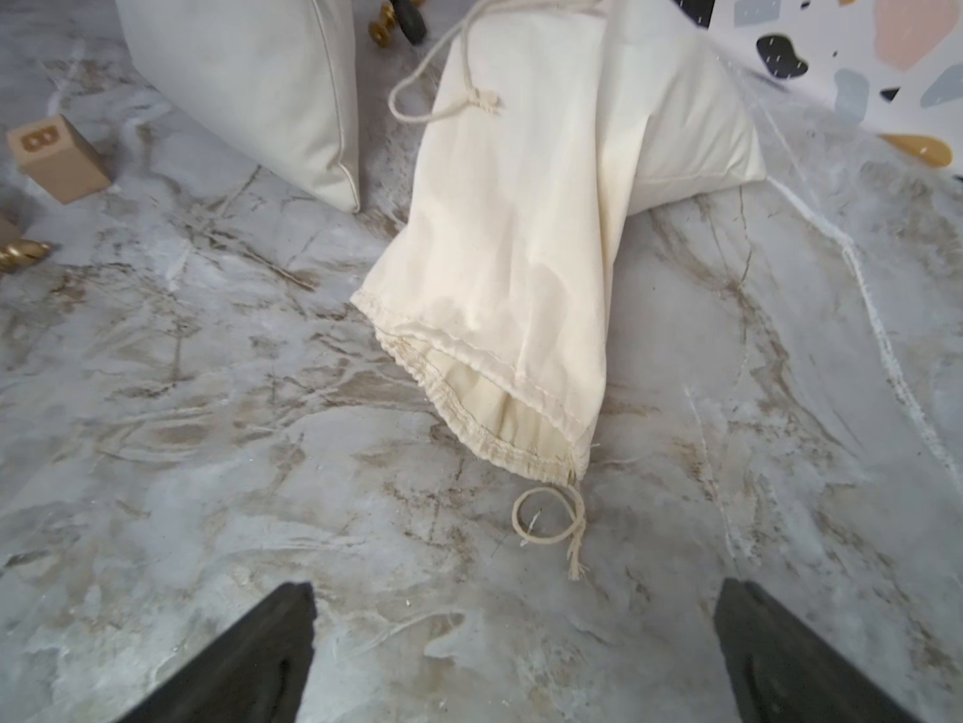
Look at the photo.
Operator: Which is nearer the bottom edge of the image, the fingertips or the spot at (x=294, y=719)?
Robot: The spot at (x=294, y=719)
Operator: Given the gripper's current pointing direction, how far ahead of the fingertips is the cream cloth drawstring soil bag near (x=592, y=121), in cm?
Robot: 17.3 cm
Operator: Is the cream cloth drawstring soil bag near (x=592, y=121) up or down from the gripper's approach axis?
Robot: Up
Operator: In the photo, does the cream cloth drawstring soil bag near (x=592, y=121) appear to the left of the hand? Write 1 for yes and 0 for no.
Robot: 0
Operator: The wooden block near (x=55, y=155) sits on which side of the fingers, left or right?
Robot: Left
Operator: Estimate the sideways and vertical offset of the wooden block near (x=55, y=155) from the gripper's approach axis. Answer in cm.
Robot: Left 27.4 cm and up 7.3 cm
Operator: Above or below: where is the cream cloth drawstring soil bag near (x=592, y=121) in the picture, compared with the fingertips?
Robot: Above
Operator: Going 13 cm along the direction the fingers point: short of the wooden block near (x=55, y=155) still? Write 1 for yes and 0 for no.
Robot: 1
